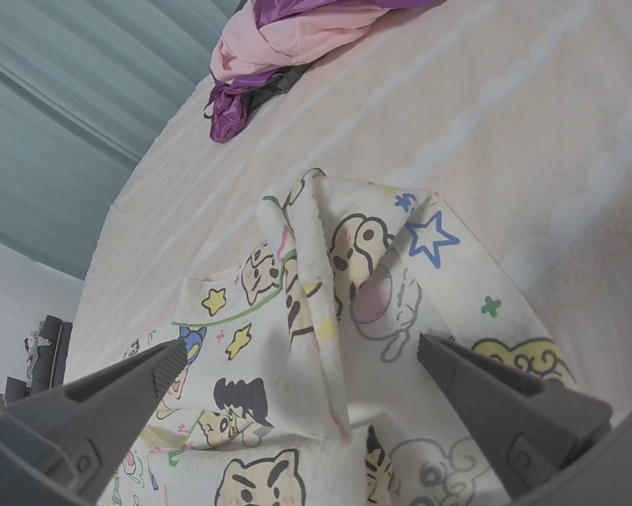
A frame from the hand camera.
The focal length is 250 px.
Need the farther of pixel <262, 24> and pixel <198, 437> from the camera. Use a full sentence.
When pixel <262, 24> and pixel <198, 437> are compared by camera distance, the farther is pixel <262, 24>.
Pick the nearer of pixel <76, 174> and pixel <507, 155>. Use a full sentence.
Of pixel <507, 155> and pixel <76, 174>, the one nearer the lens is pixel <507, 155>.
How far from the camera would you say pixel <127, 133> is? Use a full sentence.
Along the camera's viewing axis, pixel <127, 133> is 115.0 cm out.
Tell me the distance from the camera to pixel <440, 306>. Use a full sentence.
Pixel <440, 306> appears at a camera distance of 10.1 cm.
Compute the norm of the vector from pixel <440, 306> to pixel <198, 437>. Use a full sentence.
The vector from pixel <440, 306> to pixel <198, 437> has a length of 17.1 cm.
Pixel <262, 24> and pixel <127, 133>: distance? Use a full sentence.
As the crow flies, pixel <262, 24> to pixel <127, 133> is 151.7 cm.
